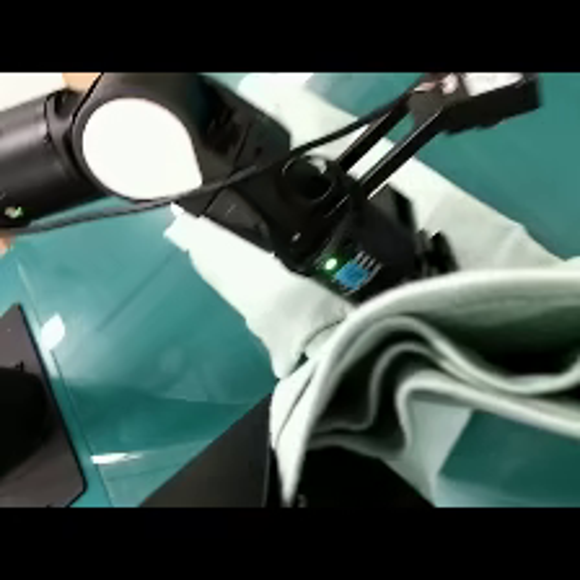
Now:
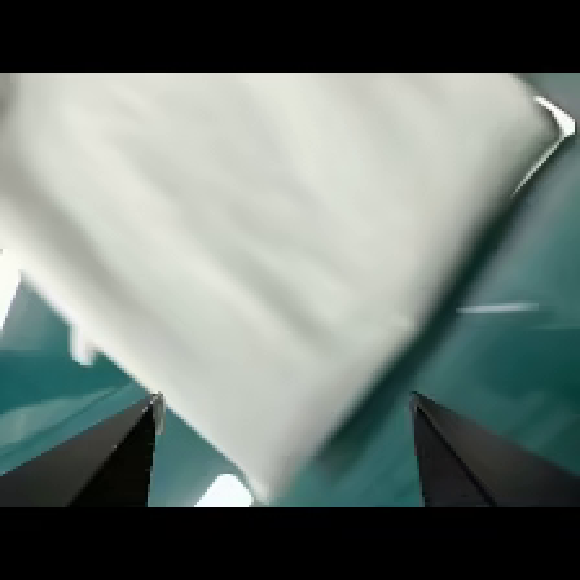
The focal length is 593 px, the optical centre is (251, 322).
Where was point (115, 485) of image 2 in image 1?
on the gripper
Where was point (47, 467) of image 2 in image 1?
on the gripper
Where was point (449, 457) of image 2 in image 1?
on the gripper
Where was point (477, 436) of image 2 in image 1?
on the gripper
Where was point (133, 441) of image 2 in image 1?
on the gripper
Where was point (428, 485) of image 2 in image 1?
on the gripper
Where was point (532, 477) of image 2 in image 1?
on the gripper
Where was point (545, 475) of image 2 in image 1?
on the gripper
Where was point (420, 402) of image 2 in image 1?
on the gripper
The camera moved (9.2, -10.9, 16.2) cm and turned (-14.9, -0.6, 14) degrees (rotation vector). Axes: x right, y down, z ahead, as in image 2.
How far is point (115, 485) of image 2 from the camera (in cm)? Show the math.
In image 1: it moves with the camera, so can't triangulate
Depth ≈ 13.7 cm
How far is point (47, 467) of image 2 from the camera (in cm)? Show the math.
In image 1: it moves with the camera, so can't triangulate
Depth ≈ 12.1 cm
